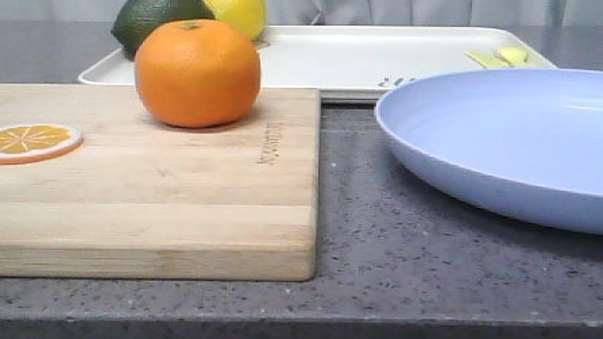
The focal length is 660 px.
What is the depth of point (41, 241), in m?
0.261
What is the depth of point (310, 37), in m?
0.718
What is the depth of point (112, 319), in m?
0.244
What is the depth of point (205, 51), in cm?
36.7
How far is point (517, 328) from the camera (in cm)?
24.3
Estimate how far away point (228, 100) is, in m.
0.377
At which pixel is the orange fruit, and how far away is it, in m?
(190, 73), 0.362 m
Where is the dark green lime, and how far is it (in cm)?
(147, 10), 58.4 cm
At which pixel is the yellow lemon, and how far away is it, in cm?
(232, 2), 63.8 cm
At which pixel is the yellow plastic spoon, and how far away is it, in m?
(513, 56), 0.601 m
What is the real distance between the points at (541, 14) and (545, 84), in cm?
42.5
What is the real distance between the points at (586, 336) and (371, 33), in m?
0.529
